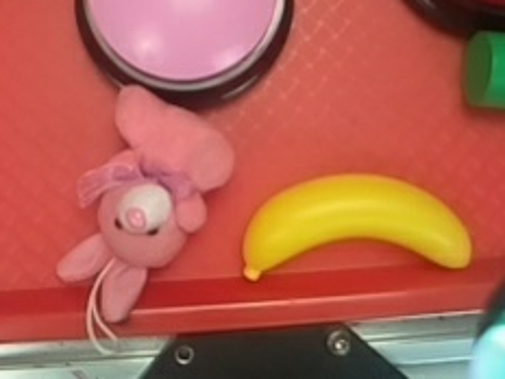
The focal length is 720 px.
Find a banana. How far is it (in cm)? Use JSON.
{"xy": [316, 212], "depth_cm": 29.3}
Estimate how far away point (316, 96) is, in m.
0.314
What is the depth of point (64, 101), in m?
0.319
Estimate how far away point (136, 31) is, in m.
0.296
